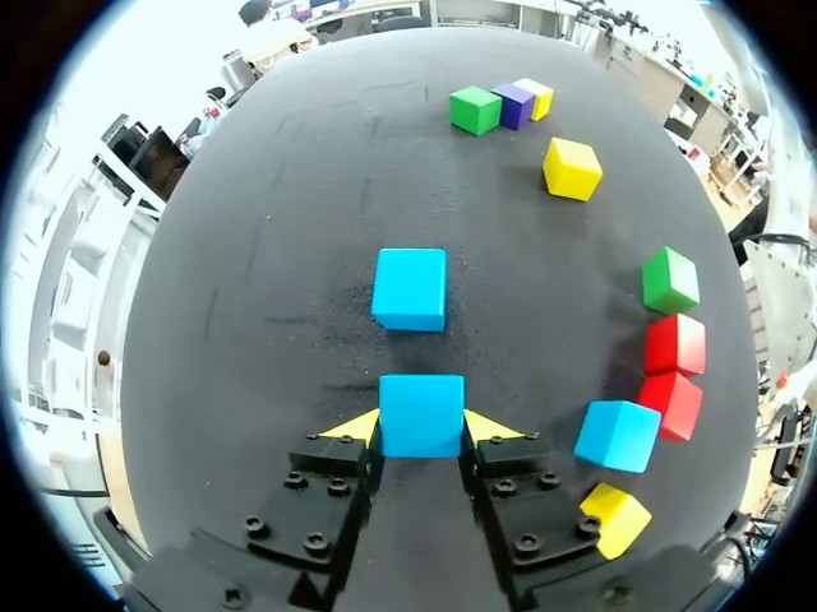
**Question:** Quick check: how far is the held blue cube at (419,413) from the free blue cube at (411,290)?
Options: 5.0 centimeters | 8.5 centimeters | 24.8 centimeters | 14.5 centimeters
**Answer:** 5.0 centimeters

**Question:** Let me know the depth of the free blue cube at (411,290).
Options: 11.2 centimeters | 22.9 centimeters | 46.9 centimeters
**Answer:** 11.2 centimeters

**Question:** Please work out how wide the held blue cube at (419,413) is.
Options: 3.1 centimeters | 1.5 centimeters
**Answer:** 3.1 centimeters

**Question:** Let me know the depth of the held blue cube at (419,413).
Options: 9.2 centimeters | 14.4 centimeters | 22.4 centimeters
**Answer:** 9.2 centimeters

